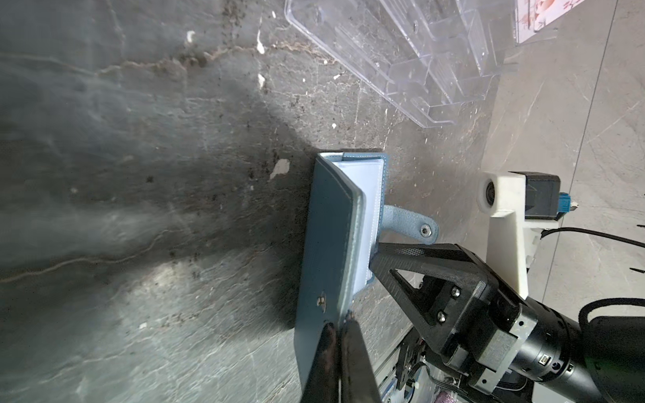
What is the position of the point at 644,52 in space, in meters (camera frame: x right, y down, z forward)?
(0.635, -0.274, 0.465)

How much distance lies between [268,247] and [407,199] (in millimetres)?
184

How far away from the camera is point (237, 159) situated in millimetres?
115

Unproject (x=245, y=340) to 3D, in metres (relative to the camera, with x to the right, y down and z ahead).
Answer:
(-0.038, 0.065, 0.142)

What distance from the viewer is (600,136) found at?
0.51 m

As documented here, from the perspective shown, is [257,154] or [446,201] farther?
[446,201]

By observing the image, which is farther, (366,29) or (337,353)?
(366,29)

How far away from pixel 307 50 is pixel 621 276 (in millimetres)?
752

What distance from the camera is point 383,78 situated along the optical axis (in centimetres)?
18.6

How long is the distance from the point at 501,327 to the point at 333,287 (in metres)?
0.14

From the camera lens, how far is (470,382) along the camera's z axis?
0.18 metres

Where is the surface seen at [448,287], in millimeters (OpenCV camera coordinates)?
(96, 60, 198)

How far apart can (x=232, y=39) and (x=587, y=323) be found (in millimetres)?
298

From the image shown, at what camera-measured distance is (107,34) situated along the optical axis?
77mm

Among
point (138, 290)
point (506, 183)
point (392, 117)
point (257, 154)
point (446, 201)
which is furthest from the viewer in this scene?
point (446, 201)

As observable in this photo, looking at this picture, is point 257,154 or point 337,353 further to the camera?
point 257,154

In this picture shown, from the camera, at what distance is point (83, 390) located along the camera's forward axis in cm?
9.4

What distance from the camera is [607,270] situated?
51.7 centimetres

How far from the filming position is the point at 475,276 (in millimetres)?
183

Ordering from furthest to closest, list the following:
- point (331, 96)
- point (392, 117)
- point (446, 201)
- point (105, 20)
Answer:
point (446, 201), point (392, 117), point (331, 96), point (105, 20)

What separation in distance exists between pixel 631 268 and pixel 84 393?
0.80 meters

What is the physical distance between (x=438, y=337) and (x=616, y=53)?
2.314 ft

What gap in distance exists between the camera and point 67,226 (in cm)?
8.1
